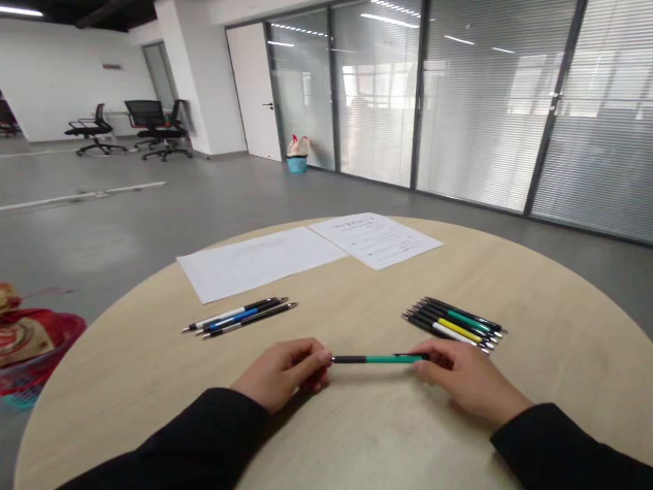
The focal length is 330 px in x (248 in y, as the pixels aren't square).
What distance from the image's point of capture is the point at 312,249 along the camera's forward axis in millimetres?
780

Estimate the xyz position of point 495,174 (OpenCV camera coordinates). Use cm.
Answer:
(277.7, -153.1, 489.9)

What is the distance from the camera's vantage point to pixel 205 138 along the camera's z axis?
5.682 m

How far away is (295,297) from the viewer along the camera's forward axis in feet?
2.070

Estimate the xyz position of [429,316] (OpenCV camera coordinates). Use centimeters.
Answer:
(16.8, 15.0, 55.0)

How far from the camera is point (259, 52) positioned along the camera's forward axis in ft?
13.422

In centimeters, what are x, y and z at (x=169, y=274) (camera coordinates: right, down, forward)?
(-29.2, 6.4, 71.5)

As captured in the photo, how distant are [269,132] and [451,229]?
4.781m

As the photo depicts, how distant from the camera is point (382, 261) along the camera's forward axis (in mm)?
716

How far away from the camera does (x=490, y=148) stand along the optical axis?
19.102 feet

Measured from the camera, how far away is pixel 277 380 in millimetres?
417

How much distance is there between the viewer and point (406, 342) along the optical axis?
1.610 ft

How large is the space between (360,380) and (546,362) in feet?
0.836

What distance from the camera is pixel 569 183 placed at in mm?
2439
